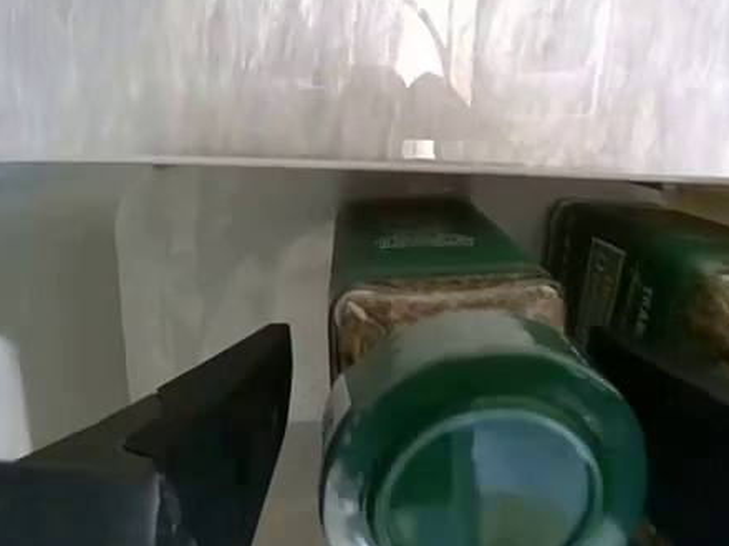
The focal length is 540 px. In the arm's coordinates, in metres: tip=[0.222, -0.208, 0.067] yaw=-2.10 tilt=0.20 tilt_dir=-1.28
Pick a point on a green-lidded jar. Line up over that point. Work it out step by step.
Green-lidded jar: at (482, 435)
Going straight down, the gripper lands at: (444, 346)
Gap right in the image: about -0.004 m
Gap up in the image: about 0.005 m, after correcting for the viewing angle (in raw pixels, the point is below the landing spot)
Image right, in the arm's axes = (cos(yaw), sin(yaw)) = (cos(-2.10), sin(-2.10)) = (-0.505, -0.863)
Image up, in the arm's axes = (-sin(yaw), cos(yaw)) = (0.863, -0.505)
Move = gap right * image right + gap up * image up = -0.004 * (-0.505, -0.863) + 0.005 * (0.863, -0.505) = (0.006, 0.001) m
New position = tip + move = (0.222, -0.208) + (0.006, 0.001) = (0.228, -0.207) m
Distance to move = sqrt(0.006^2 + 0.001^2) = 0.006 m
Already lined up (within 0.02 m)? 0.006 < 0.02, so yes
